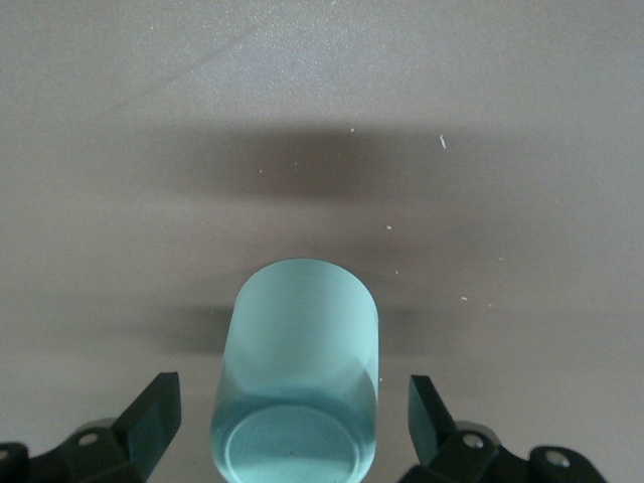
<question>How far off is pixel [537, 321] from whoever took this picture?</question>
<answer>7.9 inches</answer>
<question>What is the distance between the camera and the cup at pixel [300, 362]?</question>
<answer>5.0 inches</answer>
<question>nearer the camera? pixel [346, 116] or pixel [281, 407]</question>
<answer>pixel [281, 407]</answer>
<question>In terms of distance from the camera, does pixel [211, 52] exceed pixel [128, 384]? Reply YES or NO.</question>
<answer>NO</answer>
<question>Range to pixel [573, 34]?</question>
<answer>6.1 inches</answer>
